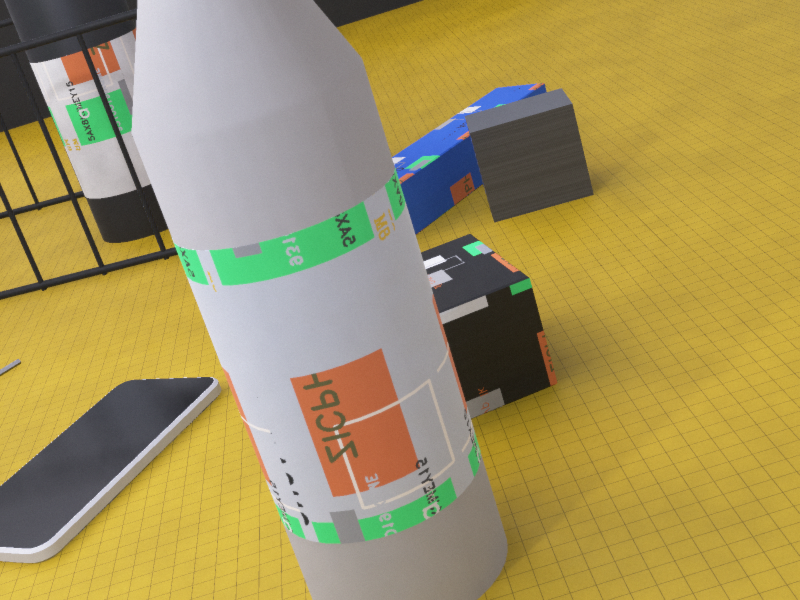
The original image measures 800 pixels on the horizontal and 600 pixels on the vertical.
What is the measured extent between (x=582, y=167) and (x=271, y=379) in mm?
412

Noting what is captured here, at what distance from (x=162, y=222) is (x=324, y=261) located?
62.2 cm

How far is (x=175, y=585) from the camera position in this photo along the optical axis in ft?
1.538

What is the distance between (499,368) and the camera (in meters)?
0.518

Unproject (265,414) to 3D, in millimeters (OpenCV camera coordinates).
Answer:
(-44, 37, 376)

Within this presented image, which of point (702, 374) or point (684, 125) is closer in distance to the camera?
point (702, 374)

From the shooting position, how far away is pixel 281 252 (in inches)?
13.62

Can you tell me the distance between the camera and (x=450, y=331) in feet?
1.660

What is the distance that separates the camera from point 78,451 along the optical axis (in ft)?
1.938

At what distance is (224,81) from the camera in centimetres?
33.1

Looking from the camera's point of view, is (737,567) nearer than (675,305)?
Yes

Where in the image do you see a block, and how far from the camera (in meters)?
(529, 154), 0.728 meters

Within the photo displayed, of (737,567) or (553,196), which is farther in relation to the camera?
(553,196)

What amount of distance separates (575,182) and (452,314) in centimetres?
26.1

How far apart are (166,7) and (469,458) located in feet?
0.587

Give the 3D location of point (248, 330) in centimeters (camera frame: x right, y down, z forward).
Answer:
(-4.7, 0.9, 36.1)

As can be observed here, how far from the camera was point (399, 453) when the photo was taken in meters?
0.377

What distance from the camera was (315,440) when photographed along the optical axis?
37.2 cm
